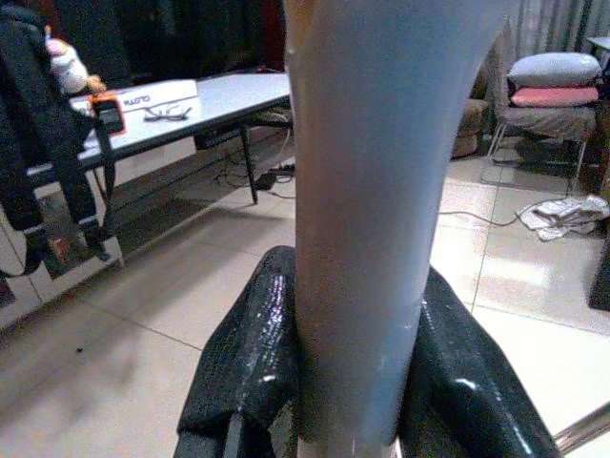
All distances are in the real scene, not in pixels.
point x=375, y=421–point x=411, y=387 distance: 0.9 centimetres
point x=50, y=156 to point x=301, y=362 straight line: 59.8 centimetres
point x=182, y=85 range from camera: 111.7 centimetres
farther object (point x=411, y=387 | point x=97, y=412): point x=97, y=412
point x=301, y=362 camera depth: 6.5 centimetres
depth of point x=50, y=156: 53.3 centimetres
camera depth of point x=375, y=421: 6.6 centimetres
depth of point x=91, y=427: 85.4 centimetres
